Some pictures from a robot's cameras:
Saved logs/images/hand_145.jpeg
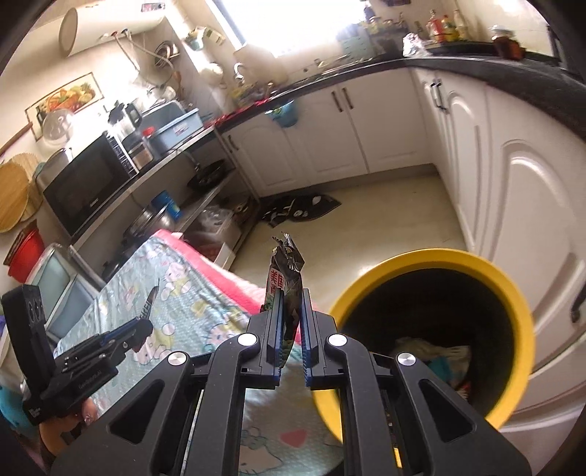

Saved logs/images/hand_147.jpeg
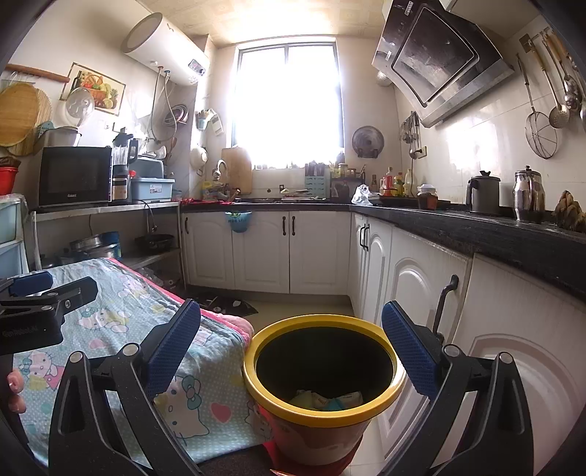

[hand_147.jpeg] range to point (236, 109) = 2.064 m.
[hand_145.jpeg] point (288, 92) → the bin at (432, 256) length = 1.202 m.
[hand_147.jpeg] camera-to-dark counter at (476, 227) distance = 0.197 m.
